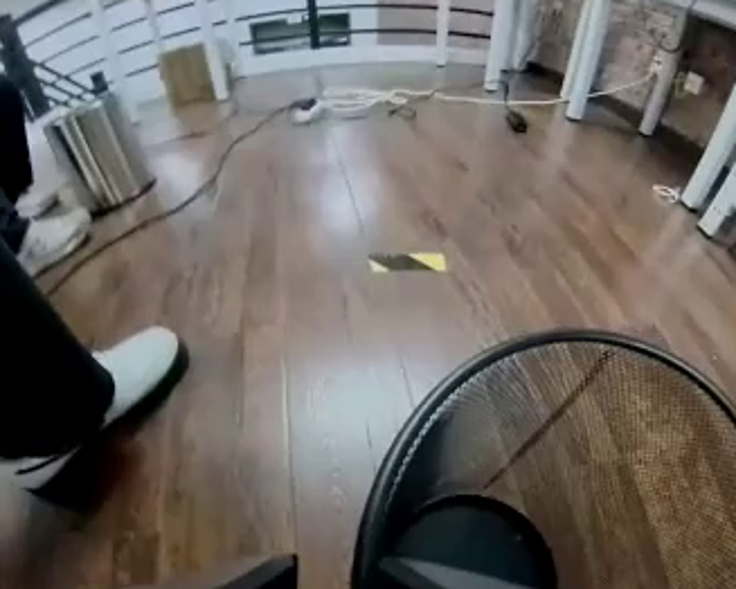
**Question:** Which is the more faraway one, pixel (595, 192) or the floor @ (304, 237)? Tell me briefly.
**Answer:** Pixel (595, 192).

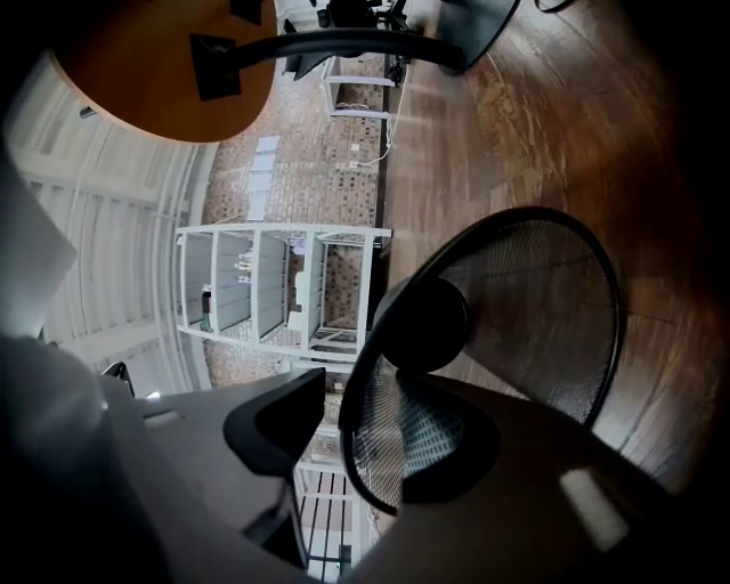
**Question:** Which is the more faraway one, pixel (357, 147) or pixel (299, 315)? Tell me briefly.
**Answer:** Pixel (357, 147).

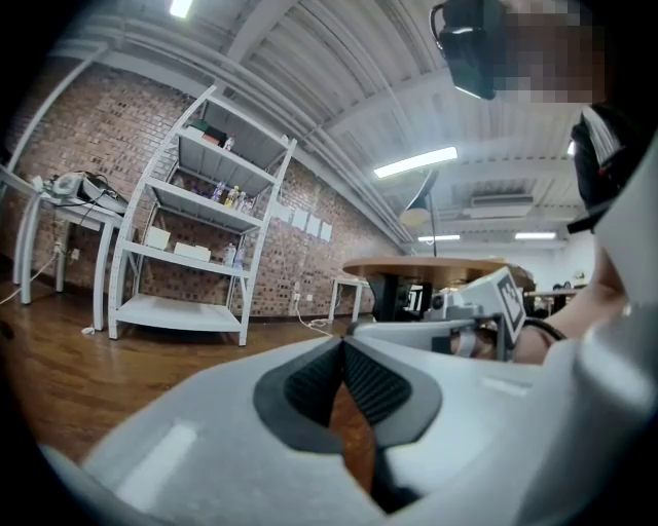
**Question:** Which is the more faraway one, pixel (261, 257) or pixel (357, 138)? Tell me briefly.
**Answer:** Pixel (357, 138).

